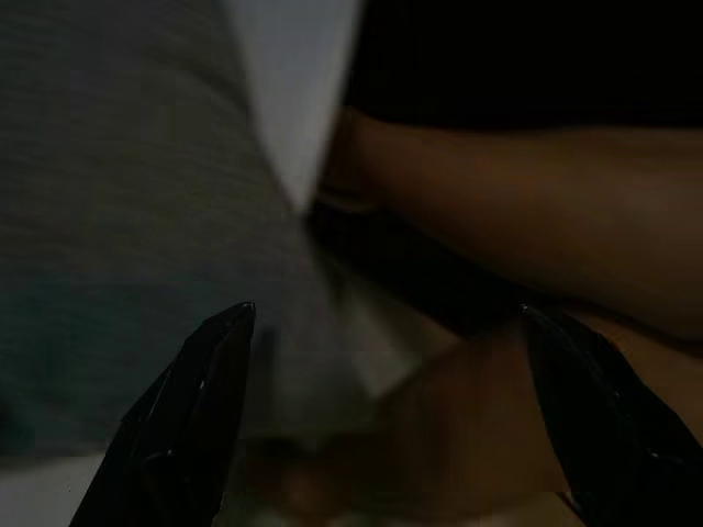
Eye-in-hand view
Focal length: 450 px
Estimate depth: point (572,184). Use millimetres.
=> 197 mm
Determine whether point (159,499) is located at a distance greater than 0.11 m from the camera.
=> no
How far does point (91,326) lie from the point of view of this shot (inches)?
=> 4 in
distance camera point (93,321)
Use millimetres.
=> 115 mm
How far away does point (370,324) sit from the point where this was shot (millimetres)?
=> 909 mm
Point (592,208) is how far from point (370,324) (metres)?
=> 0.74 m
